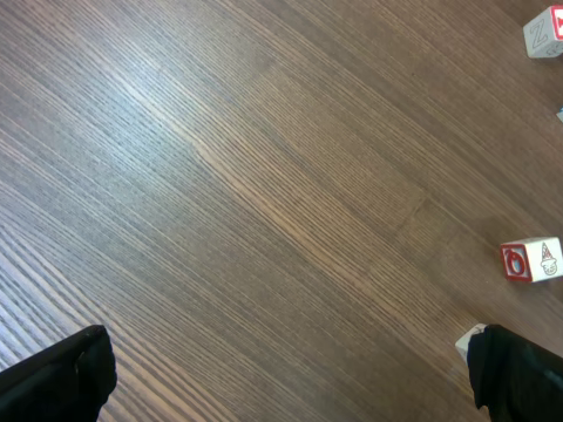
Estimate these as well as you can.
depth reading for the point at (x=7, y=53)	11.0 inches
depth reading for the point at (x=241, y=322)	10.9 inches
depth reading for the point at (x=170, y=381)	10.6 inches
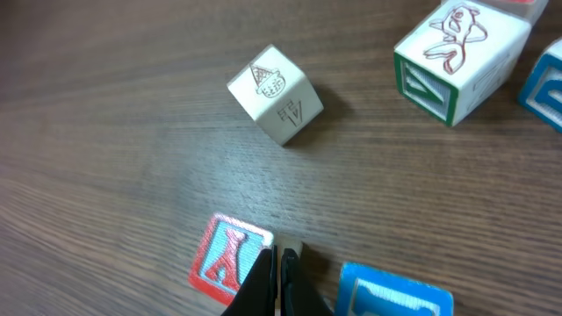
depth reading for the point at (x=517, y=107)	4.3 inches
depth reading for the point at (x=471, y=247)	4.0 inches
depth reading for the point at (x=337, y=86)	5.9 inches
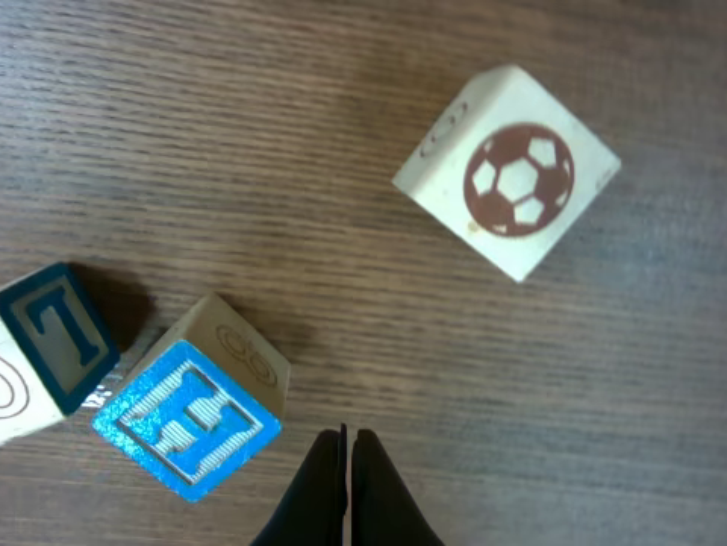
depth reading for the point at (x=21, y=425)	3.9 inches
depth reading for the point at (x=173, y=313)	5.0 inches
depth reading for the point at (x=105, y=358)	4.7 inches
